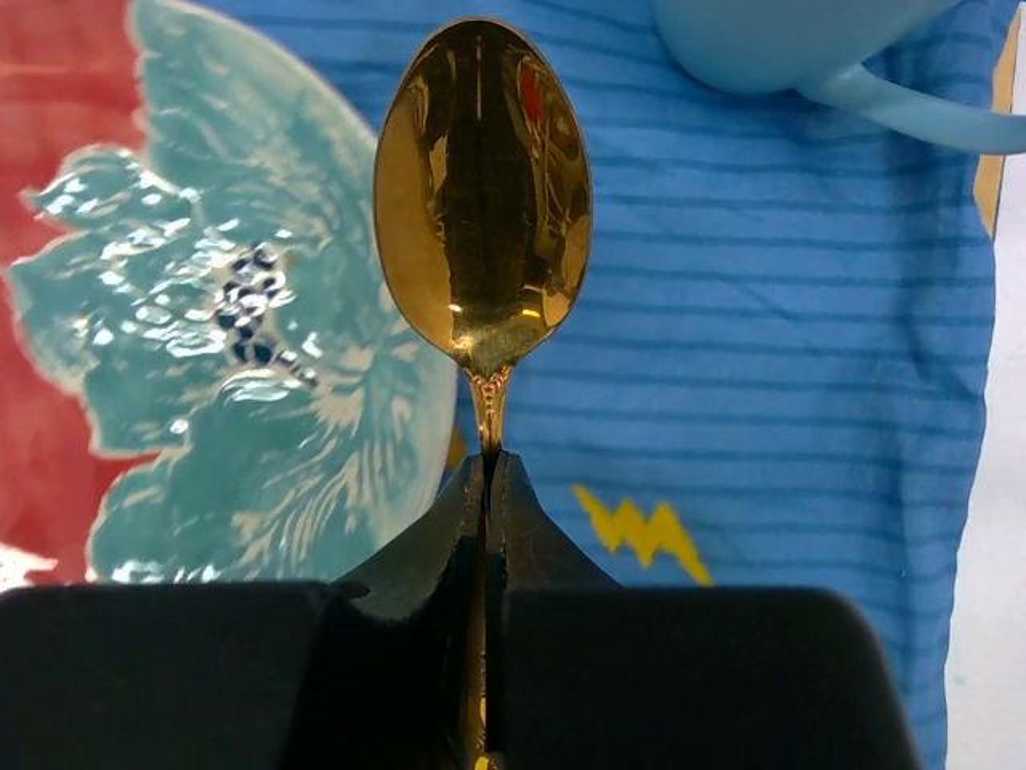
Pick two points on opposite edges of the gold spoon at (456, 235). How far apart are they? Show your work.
Real size ≈ 4.3 cm
Endpoints: (375, 235), (590, 235)
Size in pixels = 590 − 375 = 215 px
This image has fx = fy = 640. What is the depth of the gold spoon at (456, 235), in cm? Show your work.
Distance from the camera = focal length × real size ÷ size in pixels = 640 × 4.3 ÷ 215 = 12.8 cm
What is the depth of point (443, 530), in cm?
9.8
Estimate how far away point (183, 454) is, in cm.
19.8
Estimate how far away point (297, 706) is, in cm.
3.0
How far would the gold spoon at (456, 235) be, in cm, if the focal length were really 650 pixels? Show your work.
Distance from the camera = focal length × real size ÷ size in pixels = 650 × 4.3 ÷ 215 = 13.0 cm
